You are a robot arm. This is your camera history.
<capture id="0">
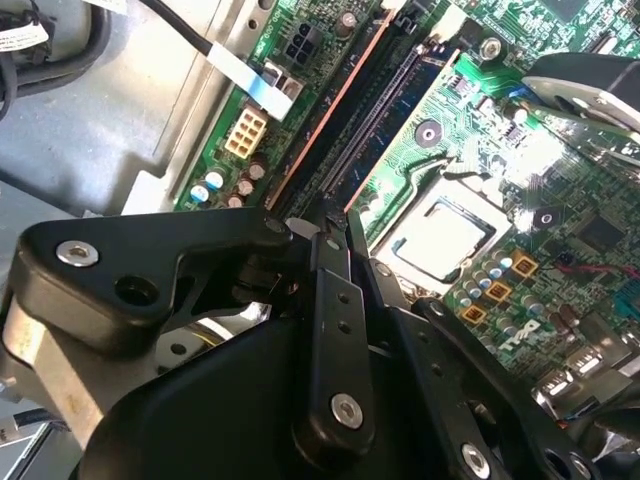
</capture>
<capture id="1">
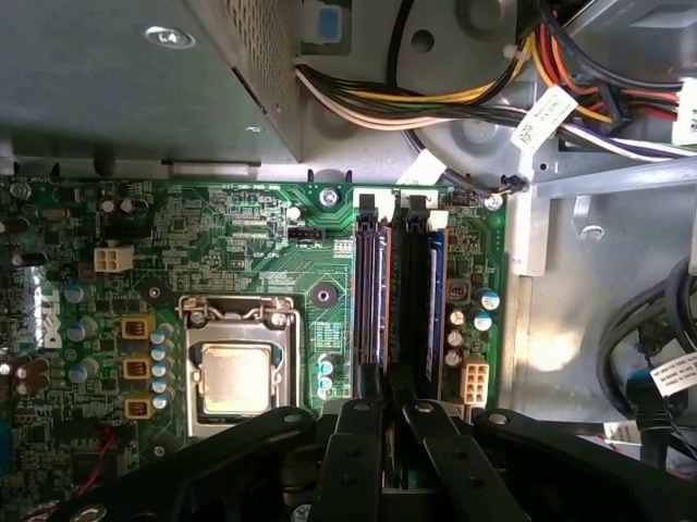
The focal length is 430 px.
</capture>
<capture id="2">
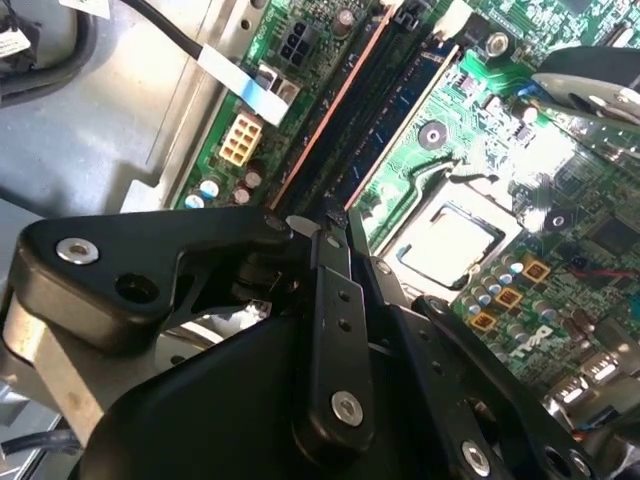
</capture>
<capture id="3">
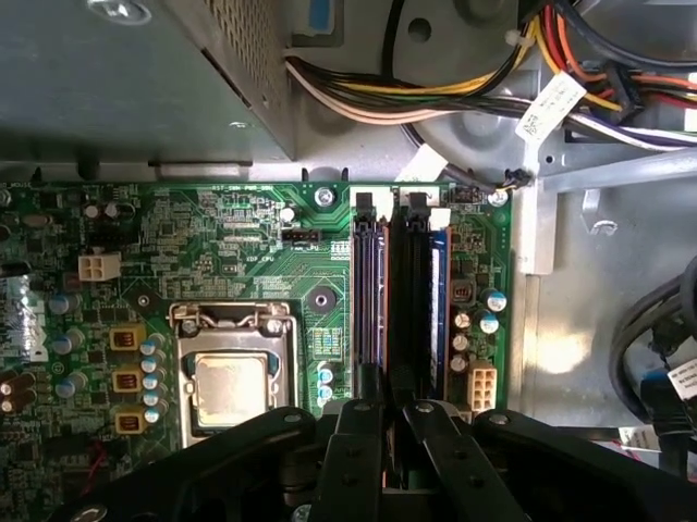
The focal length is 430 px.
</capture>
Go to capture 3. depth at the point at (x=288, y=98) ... 165mm
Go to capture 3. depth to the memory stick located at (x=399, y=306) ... 167mm
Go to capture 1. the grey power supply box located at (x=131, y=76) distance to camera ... 75mm
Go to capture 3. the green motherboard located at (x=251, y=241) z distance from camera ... 179mm
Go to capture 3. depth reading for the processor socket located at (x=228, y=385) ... 181mm
